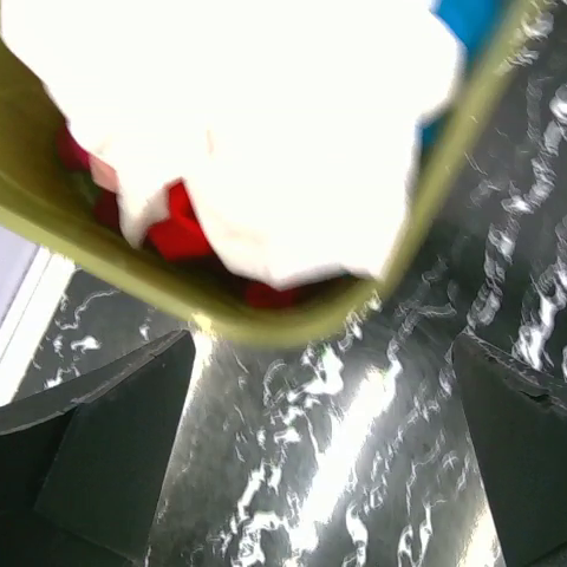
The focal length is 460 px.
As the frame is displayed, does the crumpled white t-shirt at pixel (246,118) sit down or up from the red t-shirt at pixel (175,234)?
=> up
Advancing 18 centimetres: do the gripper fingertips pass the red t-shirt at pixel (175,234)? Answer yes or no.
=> yes
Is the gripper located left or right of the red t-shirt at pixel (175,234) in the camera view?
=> right
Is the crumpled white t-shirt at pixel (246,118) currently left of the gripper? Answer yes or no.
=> yes
